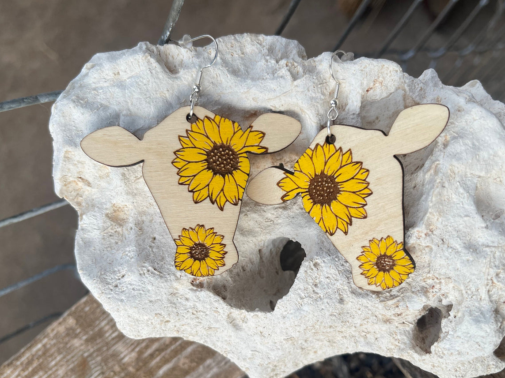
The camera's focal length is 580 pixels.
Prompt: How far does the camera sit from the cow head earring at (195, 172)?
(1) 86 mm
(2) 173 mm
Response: (2) 173 mm

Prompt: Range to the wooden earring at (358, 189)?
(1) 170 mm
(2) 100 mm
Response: (1) 170 mm

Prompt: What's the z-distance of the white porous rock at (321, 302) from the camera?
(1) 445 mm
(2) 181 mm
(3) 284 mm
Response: (2) 181 mm

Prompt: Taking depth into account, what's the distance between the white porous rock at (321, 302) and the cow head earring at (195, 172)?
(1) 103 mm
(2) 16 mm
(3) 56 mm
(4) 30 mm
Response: (3) 56 mm

